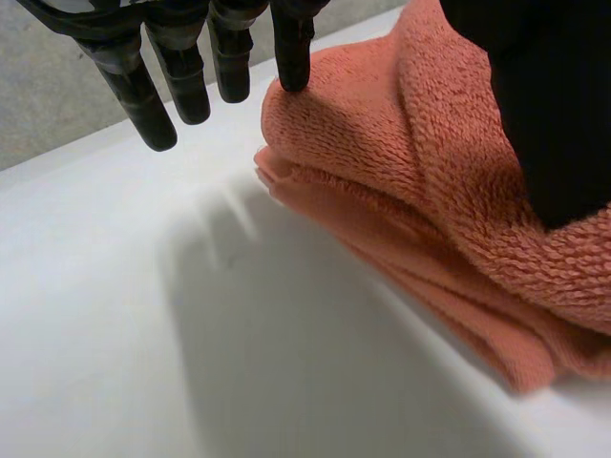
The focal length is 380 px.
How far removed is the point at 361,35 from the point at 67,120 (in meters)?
0.474

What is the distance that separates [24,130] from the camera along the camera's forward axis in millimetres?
543

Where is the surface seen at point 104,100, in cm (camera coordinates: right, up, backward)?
(-30.9, 20.2, -56.9)

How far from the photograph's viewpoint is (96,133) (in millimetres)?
569

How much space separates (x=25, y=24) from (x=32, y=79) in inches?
2.71

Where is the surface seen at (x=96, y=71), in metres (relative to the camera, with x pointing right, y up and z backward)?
(-0.310, 0.239, -0.549)

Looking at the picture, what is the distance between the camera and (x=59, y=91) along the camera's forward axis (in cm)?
54.1

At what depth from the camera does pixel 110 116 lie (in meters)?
0.580

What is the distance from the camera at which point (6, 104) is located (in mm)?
524

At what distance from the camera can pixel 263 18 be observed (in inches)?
23.99

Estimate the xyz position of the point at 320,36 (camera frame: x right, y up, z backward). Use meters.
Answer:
(0.024, 0.345, -0.657)

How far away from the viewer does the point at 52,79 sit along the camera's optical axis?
0.533 metres

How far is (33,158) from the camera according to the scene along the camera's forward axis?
0.546m

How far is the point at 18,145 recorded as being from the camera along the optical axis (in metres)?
0.548
